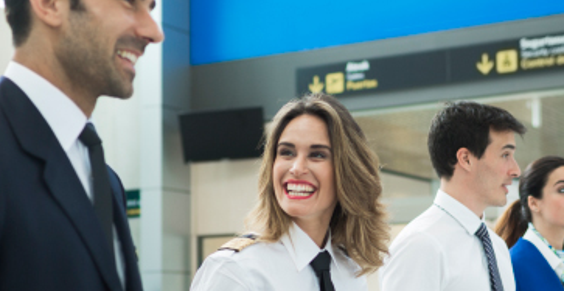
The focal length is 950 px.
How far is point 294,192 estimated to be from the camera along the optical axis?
227 centimetres

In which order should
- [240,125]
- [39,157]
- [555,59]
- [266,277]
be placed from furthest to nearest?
[240,125]
[555,59]
[266,277]
[39,157]

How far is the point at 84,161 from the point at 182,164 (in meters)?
10.5

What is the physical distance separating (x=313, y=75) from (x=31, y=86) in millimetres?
9550

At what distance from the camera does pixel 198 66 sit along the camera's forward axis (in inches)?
473

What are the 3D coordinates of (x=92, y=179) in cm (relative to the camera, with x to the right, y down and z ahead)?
(-28, 5, 144)

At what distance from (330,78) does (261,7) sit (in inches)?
56.0

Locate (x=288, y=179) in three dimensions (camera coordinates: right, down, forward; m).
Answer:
(0.02, 0.08, 2.28)

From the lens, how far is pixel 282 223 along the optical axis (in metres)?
2.26

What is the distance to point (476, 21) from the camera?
10.1 m

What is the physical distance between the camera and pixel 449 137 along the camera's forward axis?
318 cm

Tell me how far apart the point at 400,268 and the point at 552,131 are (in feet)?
26.8

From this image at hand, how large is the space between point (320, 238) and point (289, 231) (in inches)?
3.8

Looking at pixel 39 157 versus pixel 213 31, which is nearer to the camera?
pixel 39 157

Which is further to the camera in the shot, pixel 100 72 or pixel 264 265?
pixel 264 265

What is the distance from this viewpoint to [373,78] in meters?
10.5

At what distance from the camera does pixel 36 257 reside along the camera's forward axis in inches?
49.3

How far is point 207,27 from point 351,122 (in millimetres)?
9748

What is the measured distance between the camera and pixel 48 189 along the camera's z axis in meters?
1.31

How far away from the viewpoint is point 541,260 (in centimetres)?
328

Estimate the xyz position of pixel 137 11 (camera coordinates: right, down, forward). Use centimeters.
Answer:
(-22, -20, 145)

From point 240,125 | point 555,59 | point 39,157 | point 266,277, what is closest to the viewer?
point 39,157

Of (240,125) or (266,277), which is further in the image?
(240,125)
